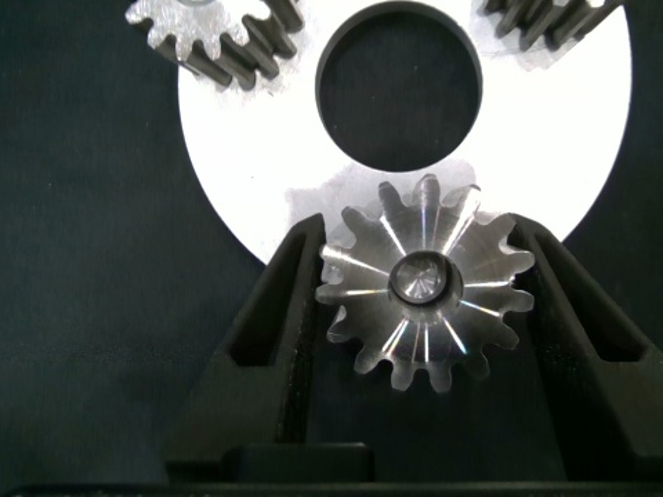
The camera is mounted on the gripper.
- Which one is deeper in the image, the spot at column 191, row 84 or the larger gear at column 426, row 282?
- The spot at column 191, row 84.
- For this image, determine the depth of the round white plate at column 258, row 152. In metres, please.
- 0.138 m.
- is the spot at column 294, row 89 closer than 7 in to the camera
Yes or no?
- Yes.
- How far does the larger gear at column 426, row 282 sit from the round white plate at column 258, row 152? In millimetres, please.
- 68 mm.
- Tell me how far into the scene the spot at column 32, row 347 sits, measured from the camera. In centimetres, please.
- 16.9 cm.
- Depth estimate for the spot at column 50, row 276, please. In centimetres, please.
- 16.5 cm.
